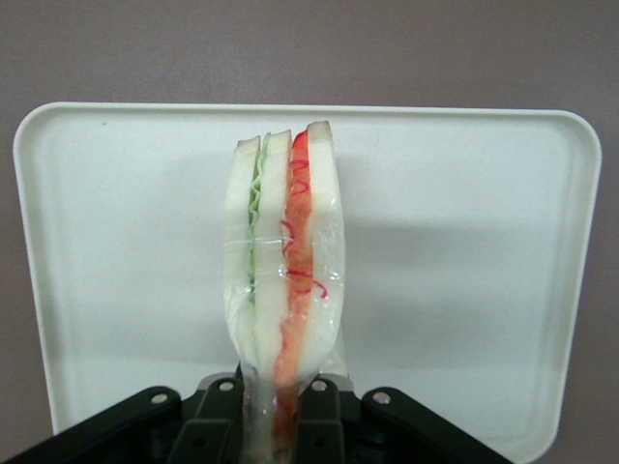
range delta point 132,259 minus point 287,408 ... 14.7cm
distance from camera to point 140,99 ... 24.4cm
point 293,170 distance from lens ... 14.5cm
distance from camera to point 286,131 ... 15.8cm
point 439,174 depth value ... 25.0cm
